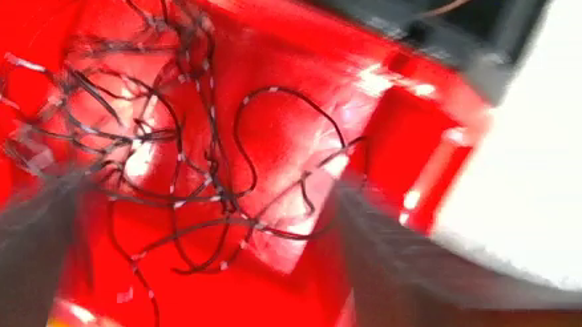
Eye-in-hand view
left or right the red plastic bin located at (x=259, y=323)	right
